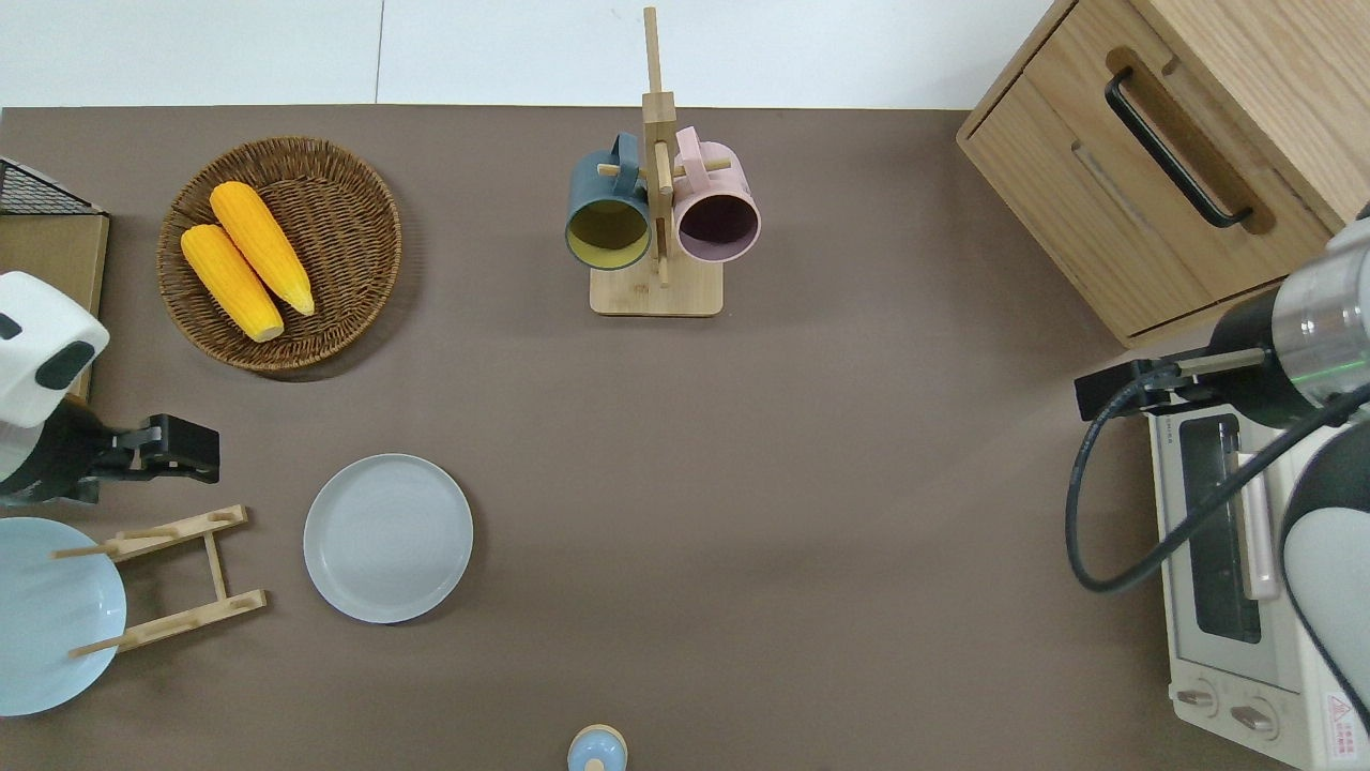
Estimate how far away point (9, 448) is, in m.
0.400
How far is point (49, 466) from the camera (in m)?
0.438
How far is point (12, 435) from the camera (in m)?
0.399
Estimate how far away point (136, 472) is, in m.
0.508
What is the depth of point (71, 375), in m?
0.420
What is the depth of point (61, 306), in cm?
41.8
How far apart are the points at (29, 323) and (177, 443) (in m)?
0.118
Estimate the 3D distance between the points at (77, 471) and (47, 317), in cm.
10.4
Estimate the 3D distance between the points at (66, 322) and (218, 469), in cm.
18.9
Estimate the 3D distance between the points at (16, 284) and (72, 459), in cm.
10.7
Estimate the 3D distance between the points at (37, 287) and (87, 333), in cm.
4.1
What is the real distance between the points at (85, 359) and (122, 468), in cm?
11.5
